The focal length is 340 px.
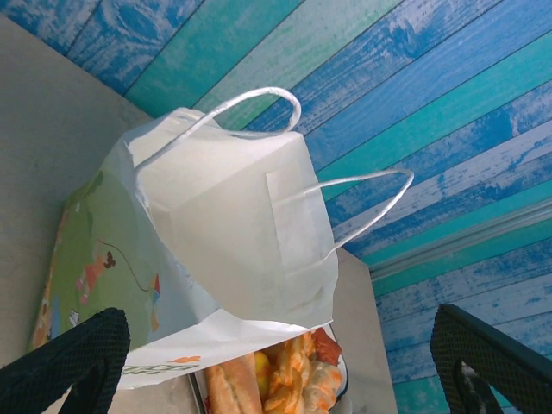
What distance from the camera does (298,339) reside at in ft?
1.646

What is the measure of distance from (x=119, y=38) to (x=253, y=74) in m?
0.207

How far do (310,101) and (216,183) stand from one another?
0.994 ft

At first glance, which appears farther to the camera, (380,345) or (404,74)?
(380,345)

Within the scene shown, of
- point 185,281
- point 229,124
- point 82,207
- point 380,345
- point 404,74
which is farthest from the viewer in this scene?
point 380,345

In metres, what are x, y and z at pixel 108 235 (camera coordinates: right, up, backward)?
(-0.116, -0.019, -0.229)

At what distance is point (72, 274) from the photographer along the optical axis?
0.847ft

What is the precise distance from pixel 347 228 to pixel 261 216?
22.97 inches

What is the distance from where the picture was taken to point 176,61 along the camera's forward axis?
0.531 m

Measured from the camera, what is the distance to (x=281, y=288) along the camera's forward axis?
31.3cm

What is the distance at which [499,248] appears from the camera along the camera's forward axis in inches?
33.84

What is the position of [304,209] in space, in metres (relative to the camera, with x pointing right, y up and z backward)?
(0.027, -0.002, -0.330)

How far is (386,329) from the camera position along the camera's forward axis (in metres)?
0.955

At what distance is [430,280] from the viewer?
3.084ft

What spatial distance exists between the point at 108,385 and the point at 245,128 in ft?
1.911

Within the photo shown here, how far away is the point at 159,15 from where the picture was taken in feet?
1.568

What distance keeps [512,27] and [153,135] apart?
0.579 metres

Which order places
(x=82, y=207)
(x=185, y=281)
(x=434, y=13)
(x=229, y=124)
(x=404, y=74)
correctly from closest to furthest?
(x=185, y=281), (x=82, y=207), (x=434, y=13), (x=404, y=74), (x=229, y=124)

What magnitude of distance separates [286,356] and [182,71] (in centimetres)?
47.0

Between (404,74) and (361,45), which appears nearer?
(361,45)

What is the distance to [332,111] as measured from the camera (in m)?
0.616

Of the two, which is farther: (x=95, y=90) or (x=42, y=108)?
(x=95, y=90)

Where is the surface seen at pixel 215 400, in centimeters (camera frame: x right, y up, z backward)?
(-7.5, -23.1, -40.0)
